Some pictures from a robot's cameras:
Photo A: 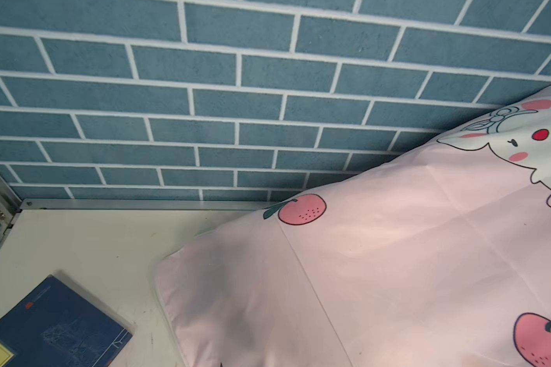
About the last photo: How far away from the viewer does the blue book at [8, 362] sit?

approximately 279 mm

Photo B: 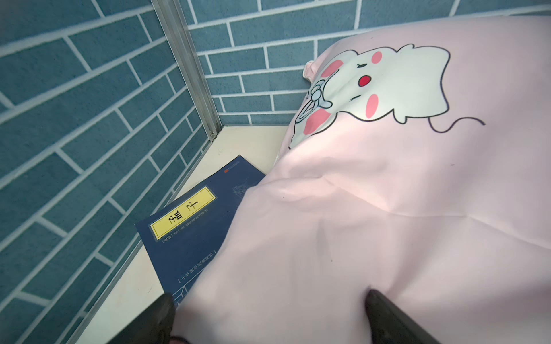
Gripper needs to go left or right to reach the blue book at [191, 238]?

left

